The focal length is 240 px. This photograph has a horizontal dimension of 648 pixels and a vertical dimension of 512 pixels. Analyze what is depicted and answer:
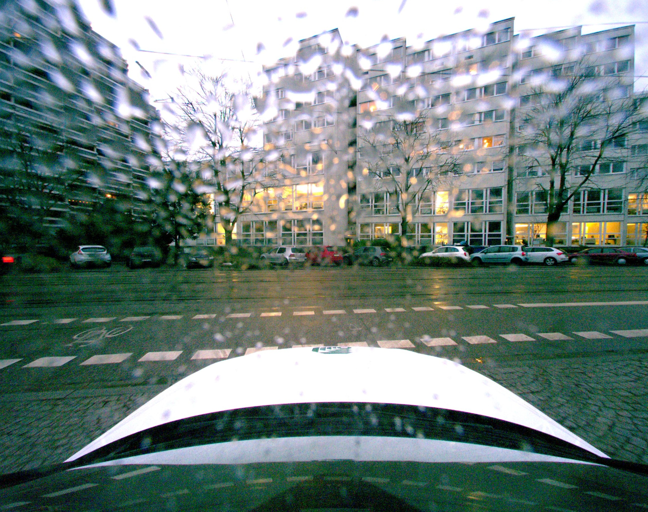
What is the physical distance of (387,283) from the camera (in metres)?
9.36

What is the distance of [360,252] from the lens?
18.2 metres

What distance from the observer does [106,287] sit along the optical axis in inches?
336

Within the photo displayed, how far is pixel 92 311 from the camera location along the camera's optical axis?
5689 mm

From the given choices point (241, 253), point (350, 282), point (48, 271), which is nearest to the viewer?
point (350, 282)

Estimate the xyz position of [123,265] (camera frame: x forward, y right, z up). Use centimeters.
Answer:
(1791, -1517, -81)

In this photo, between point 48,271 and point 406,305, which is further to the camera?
point 48,271

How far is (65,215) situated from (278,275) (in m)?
53.3

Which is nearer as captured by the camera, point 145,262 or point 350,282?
point 350,282

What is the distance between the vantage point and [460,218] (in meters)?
28.4

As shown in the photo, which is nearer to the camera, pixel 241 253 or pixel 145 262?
pixel 145 262

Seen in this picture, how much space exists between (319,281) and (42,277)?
55.7 ft

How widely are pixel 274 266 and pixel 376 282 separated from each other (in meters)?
8.99

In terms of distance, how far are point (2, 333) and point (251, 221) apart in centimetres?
2477

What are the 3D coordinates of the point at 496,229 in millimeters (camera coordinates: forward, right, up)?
(28166, 19473, 2923)

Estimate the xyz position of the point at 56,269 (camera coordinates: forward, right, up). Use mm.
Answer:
(14400, -16160, -857)

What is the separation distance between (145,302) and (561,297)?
448 inches

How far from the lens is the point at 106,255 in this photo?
16149 mm

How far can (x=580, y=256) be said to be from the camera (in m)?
20.9

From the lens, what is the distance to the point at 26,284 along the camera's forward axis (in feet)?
30.6

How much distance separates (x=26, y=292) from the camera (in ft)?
25.9

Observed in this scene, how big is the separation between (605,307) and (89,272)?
22.0 meters

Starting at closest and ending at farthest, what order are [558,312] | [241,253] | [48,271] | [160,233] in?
[558,312]
[48,271]
[160,233]
[241,253]
